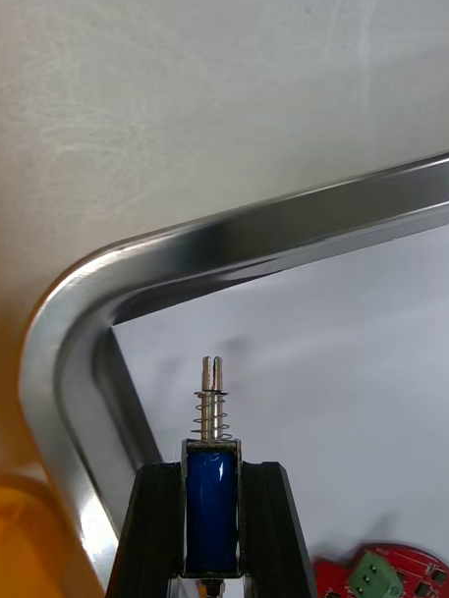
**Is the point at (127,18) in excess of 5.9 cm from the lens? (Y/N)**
Y.

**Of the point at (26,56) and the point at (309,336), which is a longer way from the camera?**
The point at (309,336).

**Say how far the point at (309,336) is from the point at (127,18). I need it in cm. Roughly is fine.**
About 11 cm.

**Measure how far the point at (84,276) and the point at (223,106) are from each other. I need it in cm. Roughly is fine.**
About 6 cm.

